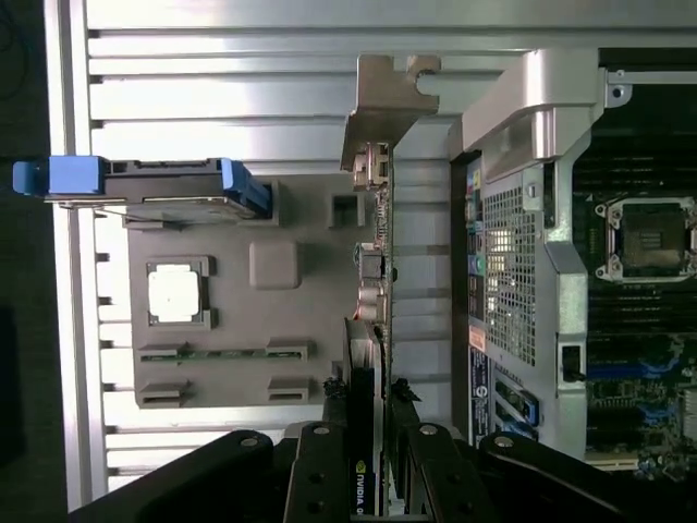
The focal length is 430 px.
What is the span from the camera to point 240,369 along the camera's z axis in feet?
1.277

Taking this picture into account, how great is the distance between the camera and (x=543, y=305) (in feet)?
0.801

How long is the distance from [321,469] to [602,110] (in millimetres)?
236

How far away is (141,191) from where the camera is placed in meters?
0.234

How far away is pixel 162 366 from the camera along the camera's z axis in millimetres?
386

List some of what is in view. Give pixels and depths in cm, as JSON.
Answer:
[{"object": "gpu", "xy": [369, 293], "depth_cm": 15.4}]

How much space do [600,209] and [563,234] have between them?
172mm

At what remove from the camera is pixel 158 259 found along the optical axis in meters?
0.376

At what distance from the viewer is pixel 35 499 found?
1.329 metres

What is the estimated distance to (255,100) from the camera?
0.387 meters

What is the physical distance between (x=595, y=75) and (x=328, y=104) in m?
0.226

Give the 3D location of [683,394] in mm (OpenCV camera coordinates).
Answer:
(306, 117, 386)

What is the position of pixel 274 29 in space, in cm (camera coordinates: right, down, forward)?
(-6.6, -21.4, 38.5)

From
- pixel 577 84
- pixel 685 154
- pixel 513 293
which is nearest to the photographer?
pixel 577 84

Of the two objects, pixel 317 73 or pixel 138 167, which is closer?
pixel 138 167

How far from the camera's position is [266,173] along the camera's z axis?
39.0 centimetres

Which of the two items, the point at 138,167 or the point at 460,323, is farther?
the point at 460,323

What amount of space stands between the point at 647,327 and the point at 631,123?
17.9 centimetres
